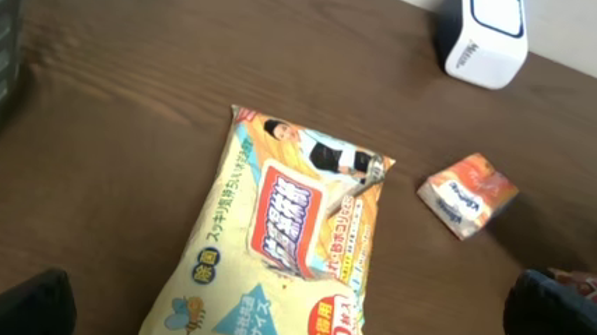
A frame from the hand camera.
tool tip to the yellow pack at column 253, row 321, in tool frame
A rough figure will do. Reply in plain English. I'd say 15 millimetres left, 100 millimetres down and 82 millimetres forward.
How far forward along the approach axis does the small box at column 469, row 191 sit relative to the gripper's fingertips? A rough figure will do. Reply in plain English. Roughly 237 millimetres.
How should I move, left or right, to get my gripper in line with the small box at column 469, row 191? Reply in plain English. The small box at column 469, row 191? right.
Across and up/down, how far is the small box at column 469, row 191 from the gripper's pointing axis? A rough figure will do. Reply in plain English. To center the small box at column 469, row 191 on the tool axis, the gripper moves 146 millimetres right and 128 millimetres down.
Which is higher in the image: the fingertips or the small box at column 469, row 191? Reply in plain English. In the image, the small box at column 469, row 191 appears higher than the fingertips.
